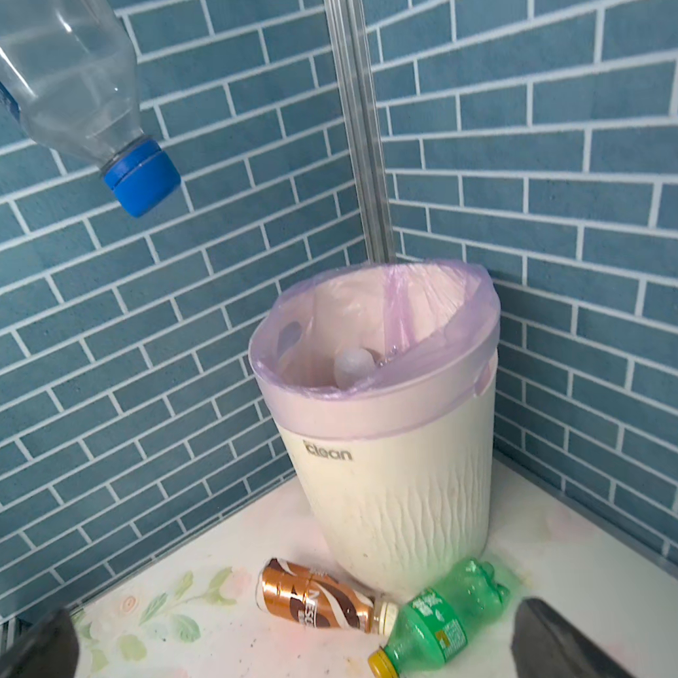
Question: Suppose the blue-capped bottle located at (27, 17) is dragged straight away from the green bottle located at (455, 606). Which way does it move in the camera's view, left or right?
Answer: left

Question: In the camera image, which one lacks the other on its left side: the blue-capped bottle located at (27, 17) or the green bottle located at (455, 606)?
Answer: the blue-capped bottle

Question: If a depth image from this camera shows near things brighter, would the green bottle located at (455, 606) appear brighter than the blue-capped bottle located at (27, 17)?
Answer: no

